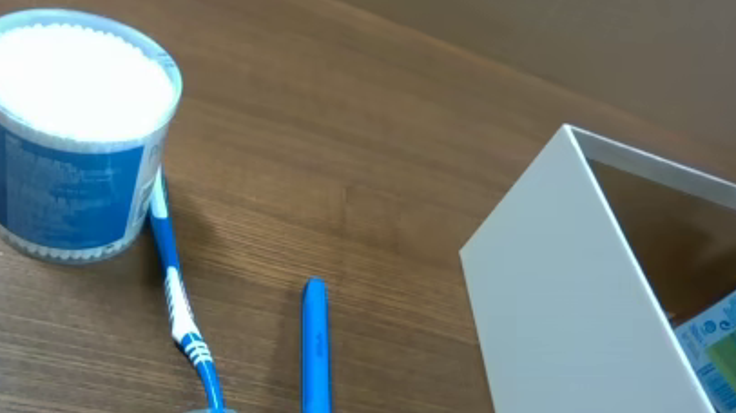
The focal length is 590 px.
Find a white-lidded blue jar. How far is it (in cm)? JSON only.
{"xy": [77, 80], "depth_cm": 23.2}
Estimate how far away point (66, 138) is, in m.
0.213
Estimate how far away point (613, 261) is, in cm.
23.6
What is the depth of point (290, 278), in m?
0.309
